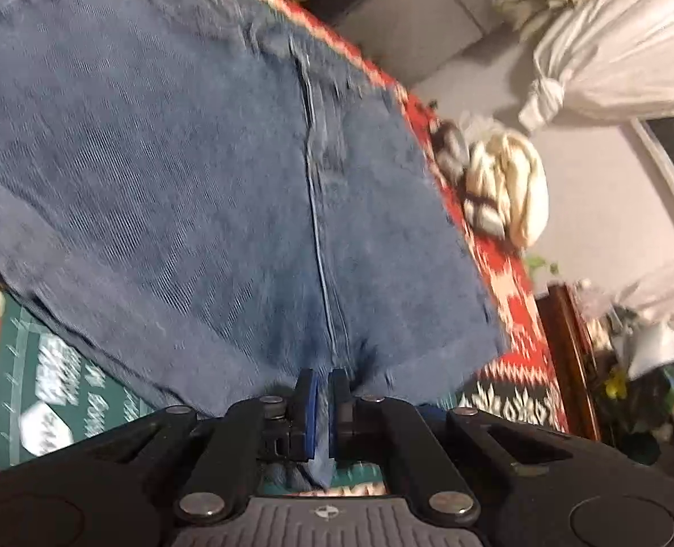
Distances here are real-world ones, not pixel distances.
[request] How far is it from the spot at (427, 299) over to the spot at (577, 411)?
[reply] About 29.8 inches
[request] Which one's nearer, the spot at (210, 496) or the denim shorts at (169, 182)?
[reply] The spot at (210, 496)
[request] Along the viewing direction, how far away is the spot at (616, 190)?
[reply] About 47.6 inches
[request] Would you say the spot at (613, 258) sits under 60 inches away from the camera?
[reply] Yep
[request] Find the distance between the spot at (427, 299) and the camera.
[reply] About 13.0 inches
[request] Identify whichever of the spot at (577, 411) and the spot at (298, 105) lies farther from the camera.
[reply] The spot at (577, 411)
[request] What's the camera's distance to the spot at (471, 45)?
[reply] About 68.4 inches
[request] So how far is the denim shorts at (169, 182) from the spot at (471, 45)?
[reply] About 78.7 inches
